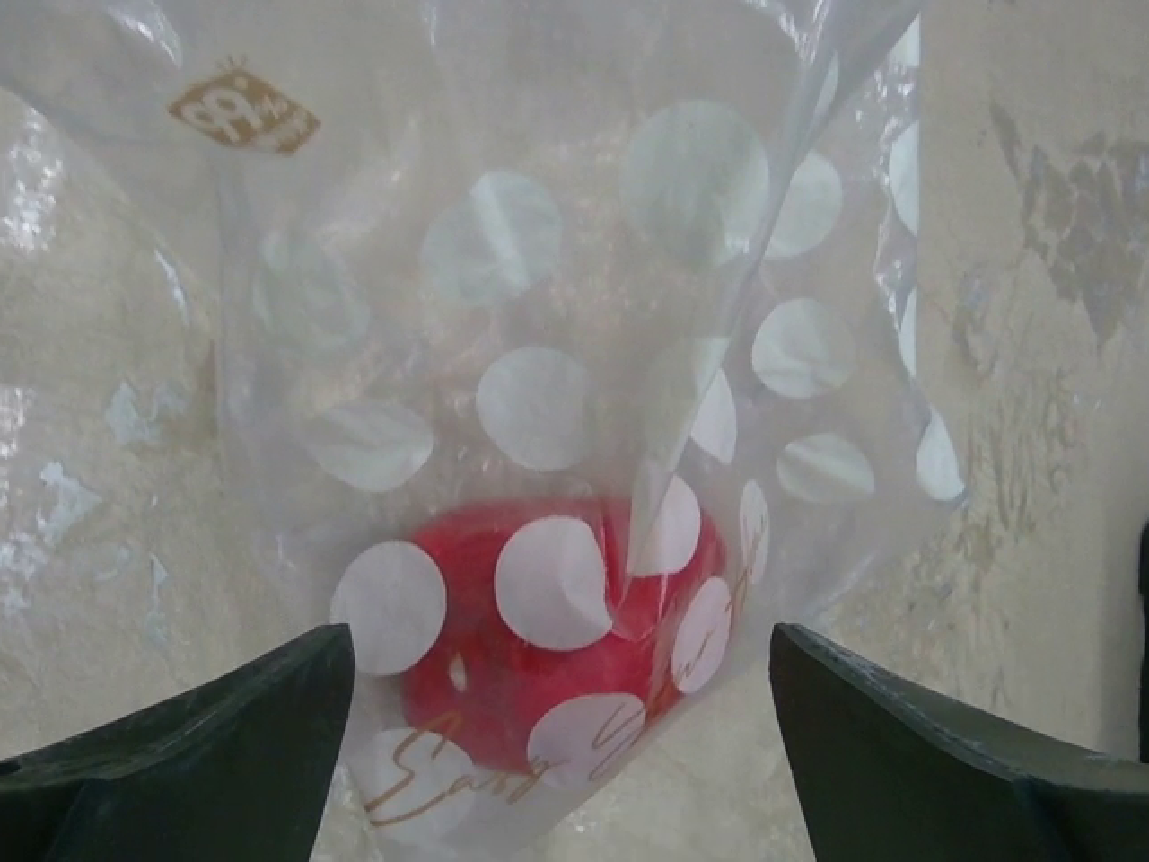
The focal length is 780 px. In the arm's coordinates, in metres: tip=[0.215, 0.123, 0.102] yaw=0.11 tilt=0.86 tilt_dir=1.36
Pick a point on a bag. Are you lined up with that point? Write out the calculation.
Bag: pixel (528, 449)
Where the gripper would land, going straight down: (526, 617)
Offset right in the picture ~ 0.003 m
Offset up in the picture ~ 0.036 m
Picture right, in the arm's axes = (cos(yaw), sin(yaw)) = (cos(0.11), sin(0.11)) = (0.994, 0.110)
Picture up, in the arm's axes = (-sin(yaw), cos(yaw)) = (-0.110, 0.994)
Move = offset right * picture right + offset up * picture up = 0.003 * (0.994, 0.110) + 0.036 * (-0.110, 0.994) = (-0.001, 0.036) m
New position = tip + move = (0.215, 0.123) + (-0.001, 0.036) = (0.214, 0.159) m
Length of the move = sqrt((-0.001)**2 + 0.036**2) = 0.036 m
Lined up (within 0.02 m)? 0.036 >= 0.02, so no
